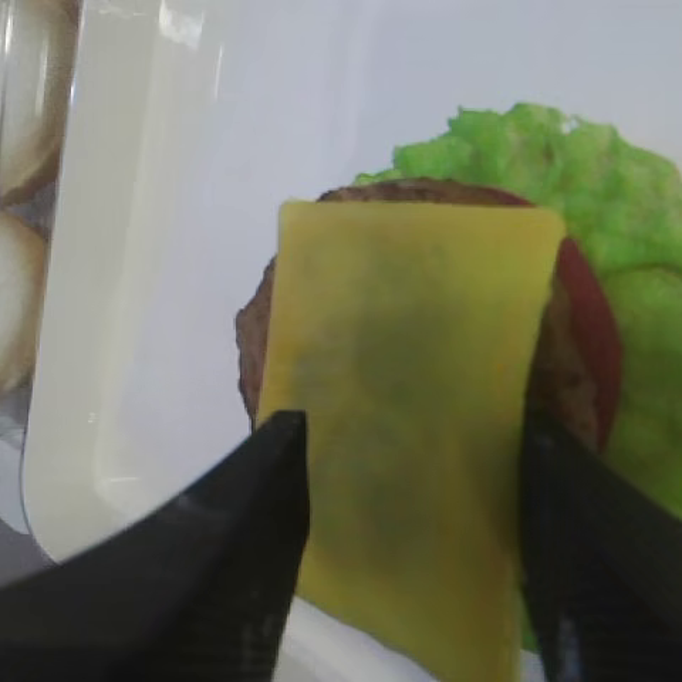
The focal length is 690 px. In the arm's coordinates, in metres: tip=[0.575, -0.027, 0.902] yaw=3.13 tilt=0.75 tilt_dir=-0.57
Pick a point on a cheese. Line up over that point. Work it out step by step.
Cheese: at (398, 426)
Where the gripper would land: (423, 457)
Gap right in the image ≈ -0.005 m
Gap up in the image ≈ 0.005 m
Image right, in the arm's axes = (cos(yaw), sin(yaw)) = (cos(3.13), sin(3.13)) = (-1.000, 0.012)
Image up, in the arm's axes = (-sin(yaw), cos(yaw)) = (-0.012, -1.000)
Move = gap right × image right + gap up × image up = -0.005 × (-1.000, 0.012) + 0.005 × (-0.012, -1.000) = (0.005, -0.005) m
New position = tip + move = (0.575, -0.027) + (0.005, -0.005) = (0.580, -0.032) m
Length of the move = √(0.005² + (-0.005)²) = 0.007 m
Lined up to begin with (within 0.02 m)? 0.007 < 0.02, so yes
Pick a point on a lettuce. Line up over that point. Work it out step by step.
Lettuce: at (650, 341)
Where the gripper would land: (423, 457)
Gap right in the image ≈ 0.029 m
Gap up in the image ≈ 0.020 m
Image right, in the arm's axes = (cos(yaw), sin(yaw)) = (cos(3.13), sin(3.13)) = (-1.000, 0.012)
Image up, in the arm's axes = (-sin(yaw), cos(yaw)) = (-0.012, -1.000)
Move = gap right × image right + gap up × image up = 0.029 × (-1.000, 0.012) + 0.020 × (-0.012, -1.000) = (-0.029, -0.020) m
New position = tip + move = (0.575, -0.027) + (-0.029, -0.020) = (0.546, -0.047) m
Length of the move = √((-0.029)² + (-0.020)²) = 0.035 m
Lined up to begin with (within 0.02 m)? 0.035 ≥ 0.02, so no
